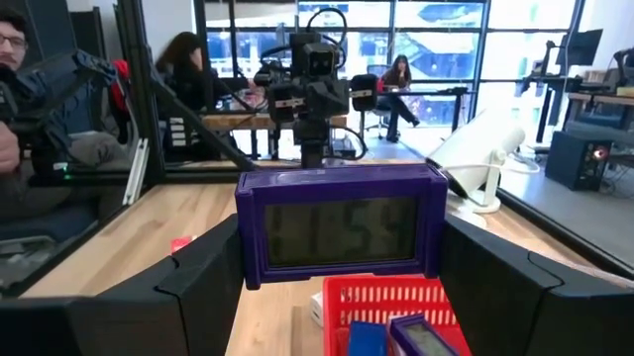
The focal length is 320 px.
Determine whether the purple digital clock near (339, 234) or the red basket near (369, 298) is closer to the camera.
The purple digital clock.
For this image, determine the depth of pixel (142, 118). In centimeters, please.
About 69.4 cm.
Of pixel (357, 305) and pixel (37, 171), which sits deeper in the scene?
Pixel (37, 171).
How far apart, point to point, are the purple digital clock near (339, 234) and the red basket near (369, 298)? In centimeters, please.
About 24.4 cm.
